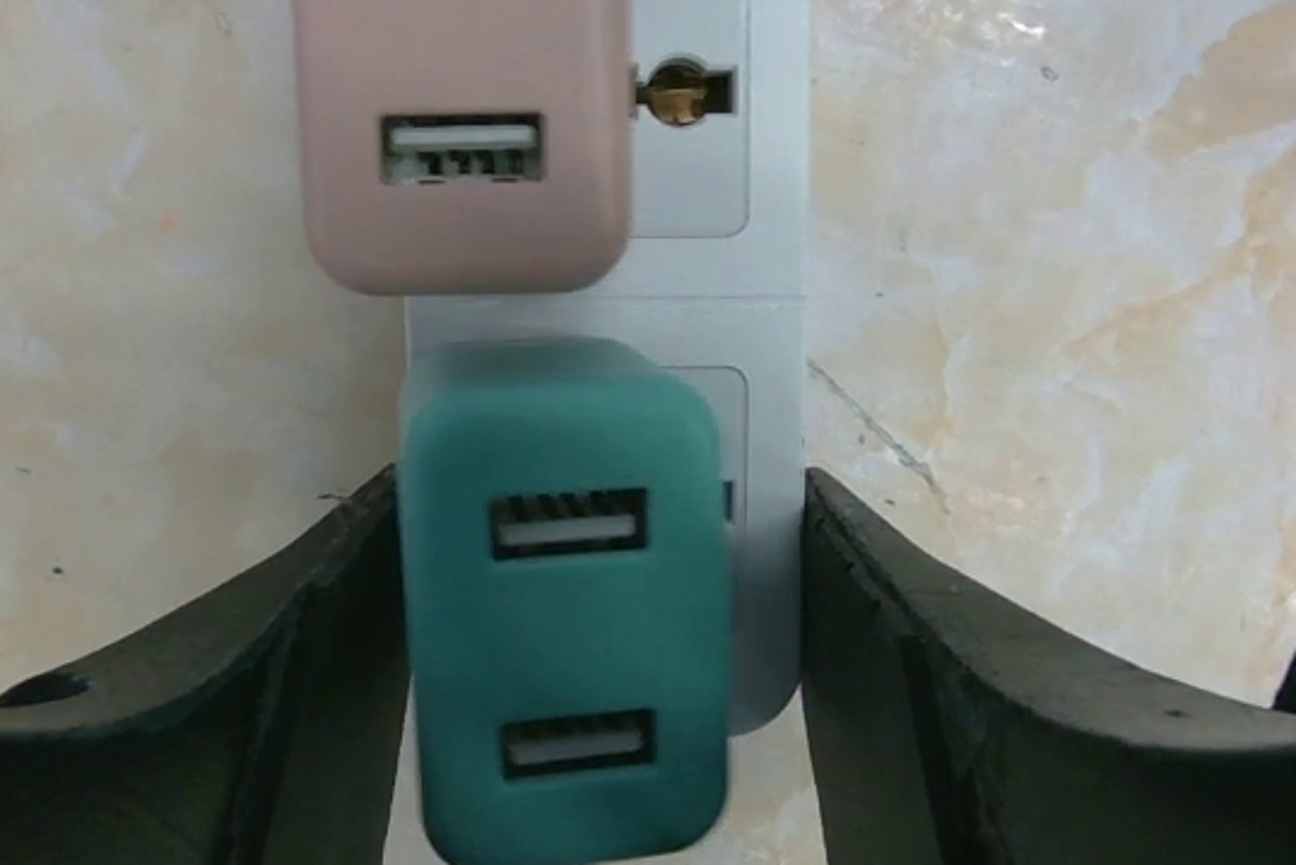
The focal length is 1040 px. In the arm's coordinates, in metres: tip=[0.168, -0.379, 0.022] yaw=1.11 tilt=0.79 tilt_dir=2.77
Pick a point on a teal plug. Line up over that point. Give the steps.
Teal plug: at (555, 463)
Spot straight below the gripper: (604, 496)
Error right in the picture ≈ 0.002 m
Error up in the picture ≈ 0.016 m
Picture right, in the arm's axes = (cos(yaw), sin(yaw)) = (cos(1.11), sin(1.11)) = (0.445, 0.896)
Picture up, in the arm's axes = (-sin(yaw), cos(yaw)) = (-0.896, 0.445)
Move = error right × picture right + error up × picture up = 0.002 × (0.445, 0.896) + 0.016 × (-0.896, 0.445) = (-0.013, 0.009) m
New position = tip + move = (0.168, -0.379) + (-0.013, 0.009) = (0.155, -0.370) m
Distance to move = √((-0.013)² + 0.009²) = 0.016 m
Lined up to begin with (within 0.02 m)? 0.016 < 0.02, so yes
